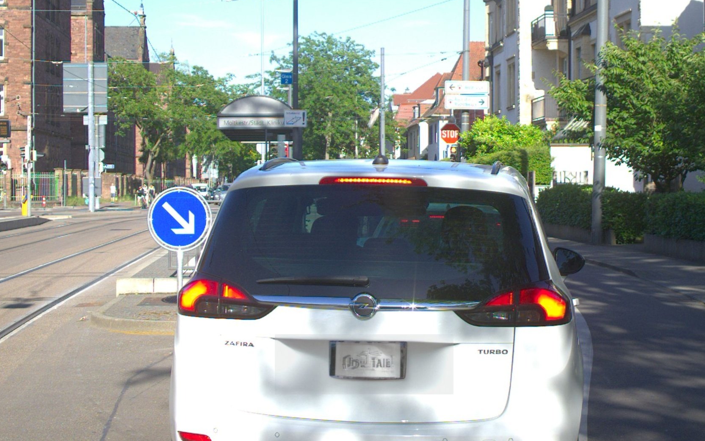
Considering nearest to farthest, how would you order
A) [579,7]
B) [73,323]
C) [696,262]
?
1. [73,323]
2. [696,262]
3. [579,7]

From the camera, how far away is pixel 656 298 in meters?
20.2

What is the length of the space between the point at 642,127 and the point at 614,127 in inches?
27.9

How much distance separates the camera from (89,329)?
14.8 meters

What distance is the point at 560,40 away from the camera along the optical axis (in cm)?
6355

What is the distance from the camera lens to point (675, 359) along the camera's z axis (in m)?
13.2

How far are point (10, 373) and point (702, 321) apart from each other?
861 centimetres

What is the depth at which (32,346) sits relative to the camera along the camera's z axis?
1349 cm

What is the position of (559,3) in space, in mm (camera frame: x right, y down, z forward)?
(9544, -9927, 66630)

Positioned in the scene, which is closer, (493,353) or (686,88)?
(493,353)

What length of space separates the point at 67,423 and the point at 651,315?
9.78m

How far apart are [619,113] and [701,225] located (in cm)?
761

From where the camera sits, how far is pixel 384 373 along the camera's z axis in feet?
19.1

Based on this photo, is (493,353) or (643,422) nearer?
(493,353)

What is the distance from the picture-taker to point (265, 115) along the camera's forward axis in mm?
31399

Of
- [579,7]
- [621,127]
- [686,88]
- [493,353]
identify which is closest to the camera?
[493,353]

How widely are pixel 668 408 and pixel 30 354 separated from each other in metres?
5.66

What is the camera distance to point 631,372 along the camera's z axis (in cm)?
1210

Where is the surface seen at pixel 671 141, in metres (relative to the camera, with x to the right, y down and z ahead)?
(7.49, -1.85, 34.01)

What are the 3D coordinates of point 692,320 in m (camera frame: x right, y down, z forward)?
(3.94, 1.16, 16.81)

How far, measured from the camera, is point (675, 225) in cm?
2950

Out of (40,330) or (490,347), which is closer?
(490,347)

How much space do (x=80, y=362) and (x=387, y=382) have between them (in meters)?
6.81
